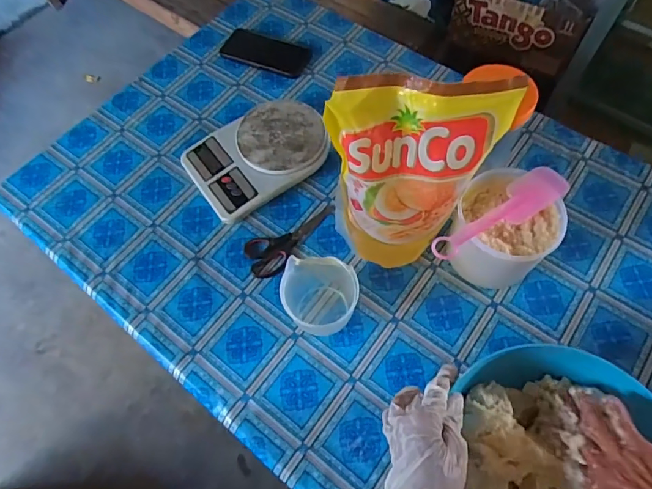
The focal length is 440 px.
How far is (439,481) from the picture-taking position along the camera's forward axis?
0.380 meters

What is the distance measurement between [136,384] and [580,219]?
117.9 centimetres

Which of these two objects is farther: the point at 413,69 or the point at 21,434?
the point at 21,434

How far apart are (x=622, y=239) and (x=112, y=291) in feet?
2.402

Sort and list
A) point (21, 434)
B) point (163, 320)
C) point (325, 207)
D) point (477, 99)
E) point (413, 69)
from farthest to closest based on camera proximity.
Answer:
1. point (21, 434)
2. point (413, 69)
3. point (325, 207)
4. point (163, 320)
5. point (477, 99)

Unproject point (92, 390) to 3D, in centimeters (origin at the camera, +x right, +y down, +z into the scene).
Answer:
(-65.5, 41.0, 122.6)

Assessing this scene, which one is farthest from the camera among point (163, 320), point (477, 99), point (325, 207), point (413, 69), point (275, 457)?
point (413, 69)

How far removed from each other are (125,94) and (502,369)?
29.52 inches

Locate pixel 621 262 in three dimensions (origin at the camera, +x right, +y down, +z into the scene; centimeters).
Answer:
(40.8, 2.5, 60.6)

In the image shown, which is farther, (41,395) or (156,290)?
(41,395)

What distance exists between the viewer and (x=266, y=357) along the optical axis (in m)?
0.580

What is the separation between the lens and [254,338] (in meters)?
0.591

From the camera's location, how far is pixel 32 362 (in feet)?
4.005

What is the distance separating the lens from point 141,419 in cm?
122.0

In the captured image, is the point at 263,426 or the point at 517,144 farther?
the point at 517,144

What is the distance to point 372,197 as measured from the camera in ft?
1.614

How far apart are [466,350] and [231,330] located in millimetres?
314

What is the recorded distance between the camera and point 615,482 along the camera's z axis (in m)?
0.384

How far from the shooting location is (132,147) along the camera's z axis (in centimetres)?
73.7

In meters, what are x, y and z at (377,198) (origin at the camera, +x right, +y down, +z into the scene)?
(0.058, -0.052, 0.499)

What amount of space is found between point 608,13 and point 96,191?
1.060 metres

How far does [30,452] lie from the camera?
1145mm

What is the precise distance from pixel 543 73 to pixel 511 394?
0.883m
